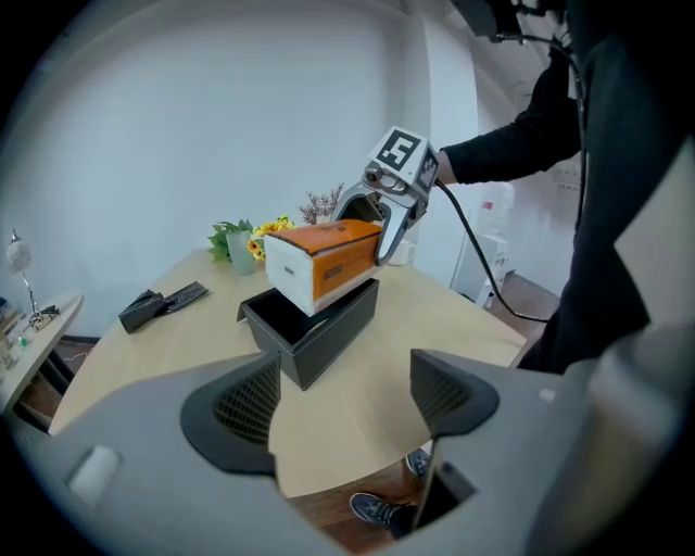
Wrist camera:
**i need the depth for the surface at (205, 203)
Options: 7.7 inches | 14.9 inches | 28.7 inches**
28.7 inches

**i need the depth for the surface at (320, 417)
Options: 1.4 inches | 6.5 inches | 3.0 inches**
6.5 inches

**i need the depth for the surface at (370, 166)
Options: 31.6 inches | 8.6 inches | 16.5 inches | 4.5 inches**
8.6 inches

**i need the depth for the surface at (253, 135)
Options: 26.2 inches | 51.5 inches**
26.2 inches

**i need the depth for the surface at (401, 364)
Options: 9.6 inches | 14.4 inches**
9.6 inches

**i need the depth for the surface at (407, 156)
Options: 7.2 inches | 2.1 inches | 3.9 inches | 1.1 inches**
7.2 inches

